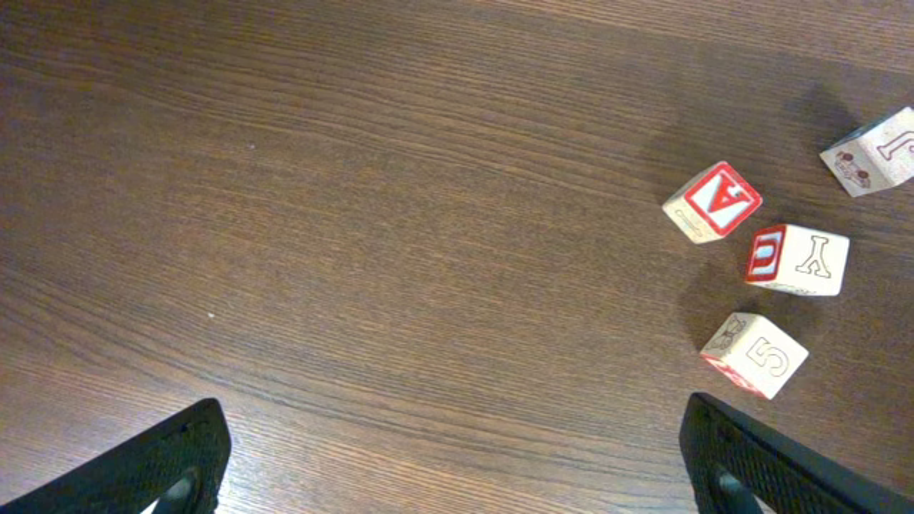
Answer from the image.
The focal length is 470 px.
1. Moving the plain-faced block @ (750, 350) away from the photo's centre by pulling: which side is the puller on, right or left?
right
2. Someone sees this photo directly on a screen. Which half, right or left, should they look at to find the pale end block @ (867, 159)?
right
3. Between saying the plain-faced block @ (750, 350) is on the photo's right and saying it is on the photo's left, which is the mistake, the first or the second?
the second
